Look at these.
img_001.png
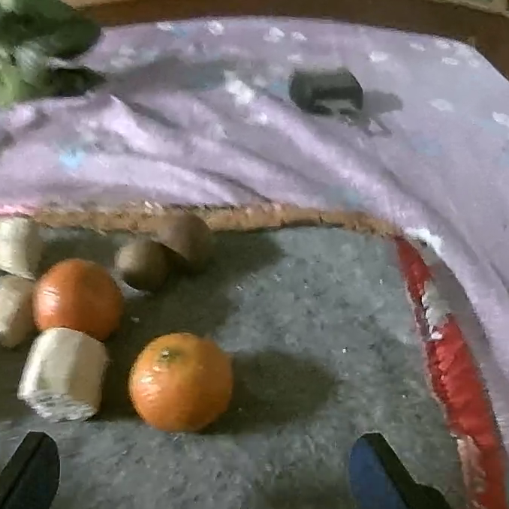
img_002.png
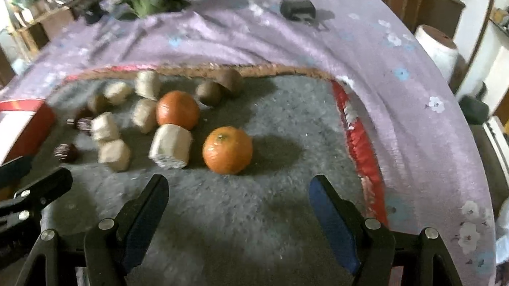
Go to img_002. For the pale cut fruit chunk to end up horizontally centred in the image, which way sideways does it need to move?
right

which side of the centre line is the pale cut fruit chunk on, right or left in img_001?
left

